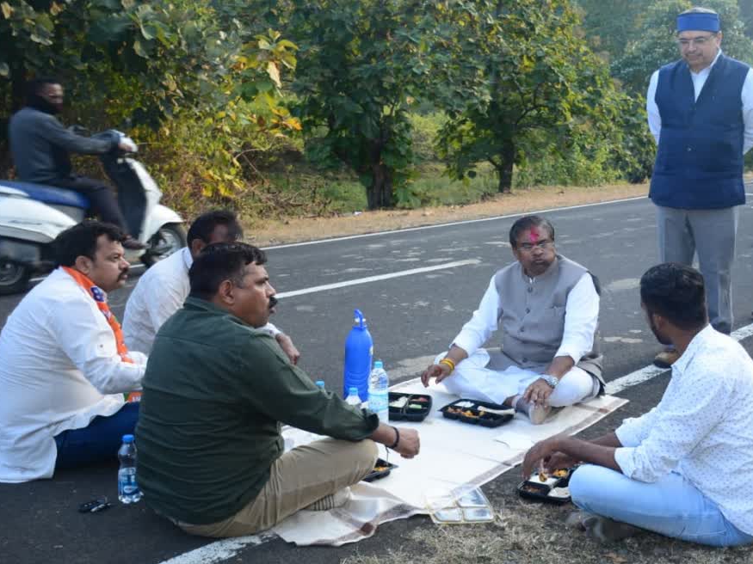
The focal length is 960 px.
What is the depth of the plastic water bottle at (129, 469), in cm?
457.0
